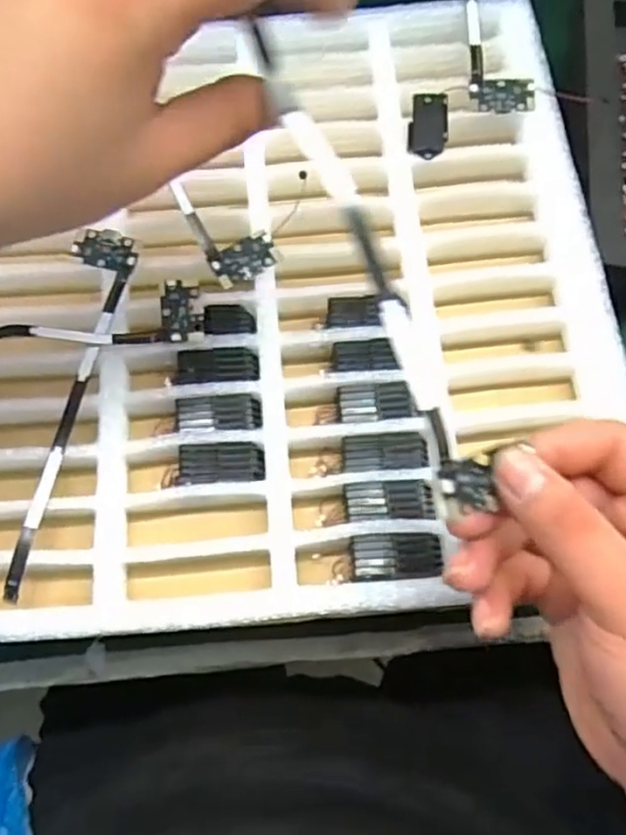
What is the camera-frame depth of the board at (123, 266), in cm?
33.1
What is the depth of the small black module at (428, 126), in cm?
37.7
